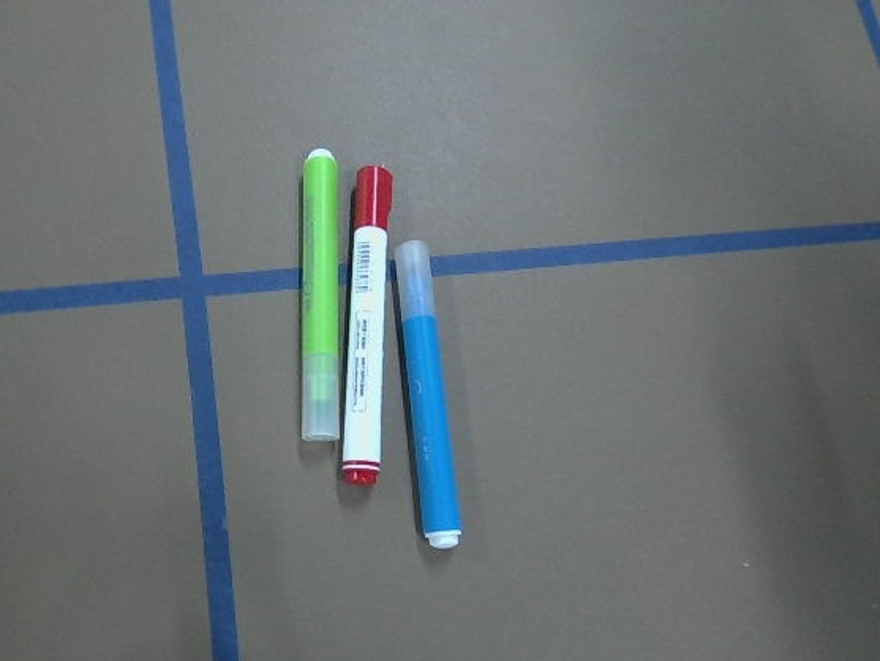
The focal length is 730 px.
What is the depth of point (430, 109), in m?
0.362
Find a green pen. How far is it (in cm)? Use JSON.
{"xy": [319, 256], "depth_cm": 32.0}
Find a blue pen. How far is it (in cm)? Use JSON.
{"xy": [428, 410], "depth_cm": 30.9}
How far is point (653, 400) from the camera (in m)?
0.338
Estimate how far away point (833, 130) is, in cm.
39.6
